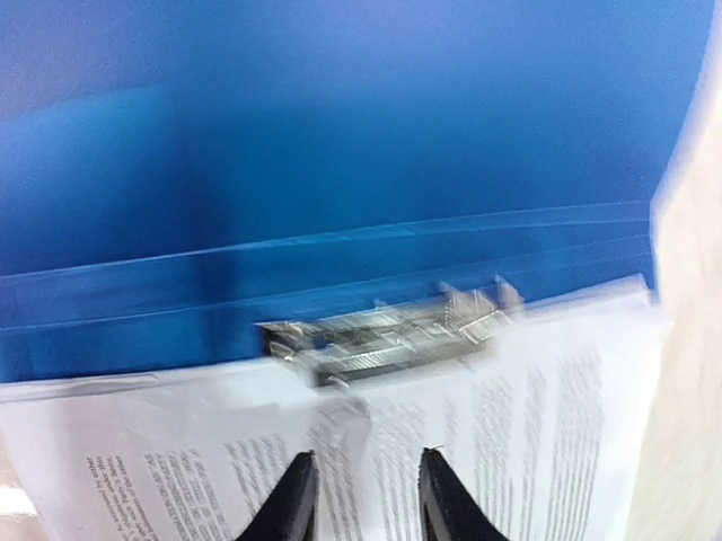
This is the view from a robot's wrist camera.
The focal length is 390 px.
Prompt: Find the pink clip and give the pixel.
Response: This image doesn't seem to have a pink clip in it.

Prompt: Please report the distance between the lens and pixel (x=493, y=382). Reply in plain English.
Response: 0.15 meters from the camera.

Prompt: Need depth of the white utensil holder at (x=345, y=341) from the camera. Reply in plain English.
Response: I'd need a view that shows the white utensil holder, and this one doesn't.

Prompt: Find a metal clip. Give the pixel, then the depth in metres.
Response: (x=384, y=331), 0.13 meters

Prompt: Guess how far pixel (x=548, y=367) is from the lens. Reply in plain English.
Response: Roughly 0.15 meters from the viewpoint.

